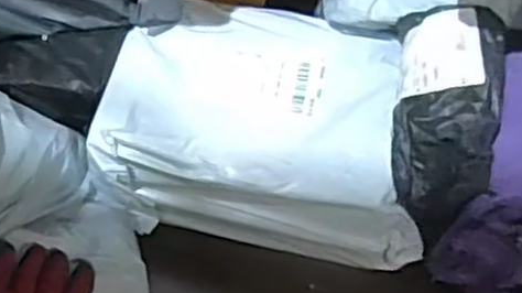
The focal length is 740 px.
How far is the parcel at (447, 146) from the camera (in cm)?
62.8
